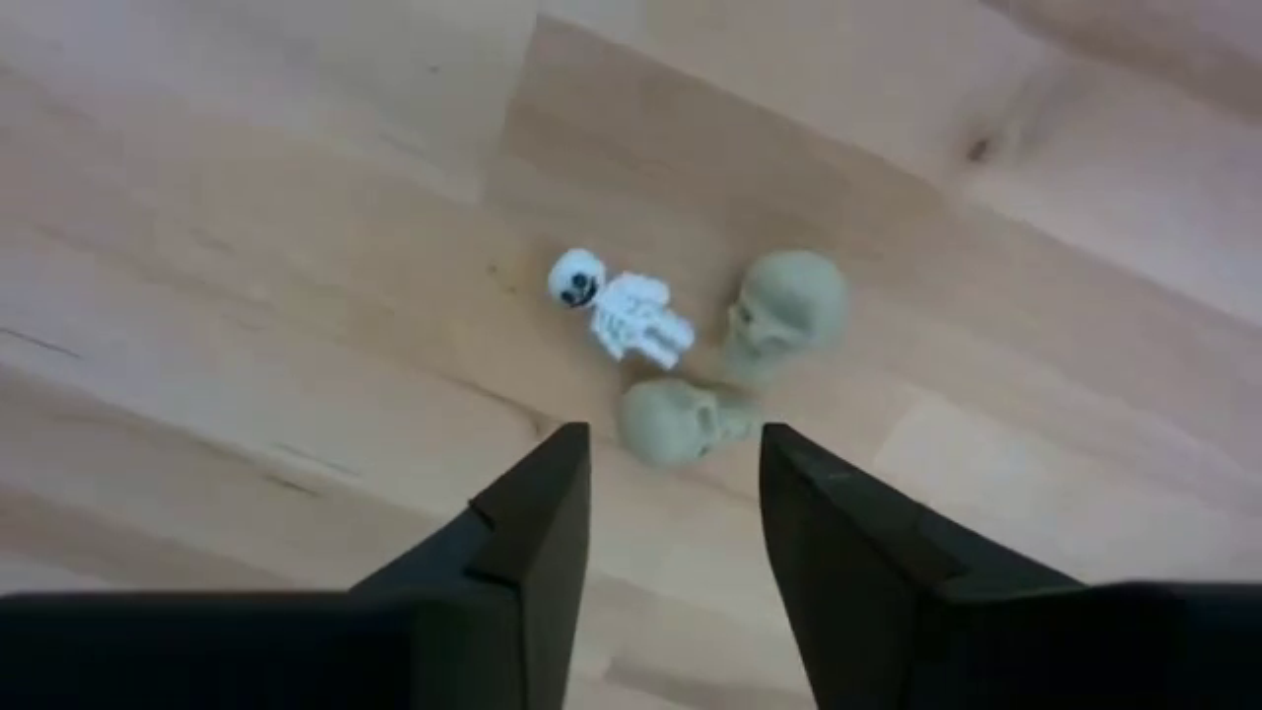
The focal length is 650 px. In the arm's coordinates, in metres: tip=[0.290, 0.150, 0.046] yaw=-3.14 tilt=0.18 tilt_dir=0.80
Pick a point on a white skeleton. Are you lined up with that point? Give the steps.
White skeleton: pixel (622, 312)
Going straight down, the gripper lands at: (699, 332)
Gap right in the picture ≈ -0.017 m
Gap up in the picture ≈ 0.009 m
Picture right, in the arm's axes = (cos(yaw), sin(yaw)) = (cos(-3.14), sin(-3.14)) = (-1.000, -0.002)
Picture up, in the arm's axes = (-sin(yaw), cos(yaw)) = (0.002, -1.000)
Move = gap right × picture right + gap up × picture up = -0.017 × (-1.000, -0.002) + 0.009 × (0.002, -1.000) = (0.017, -0.009) m
Target = tip + move = (0.290, 0.150) + (0.017, -0.009) = (0.307, 0.141) m
Distance to move = √(0.017² + (-0.009)²) = 0.019 m
Lined up (within 0.02 m)? 0.019 < 0.02, so yes
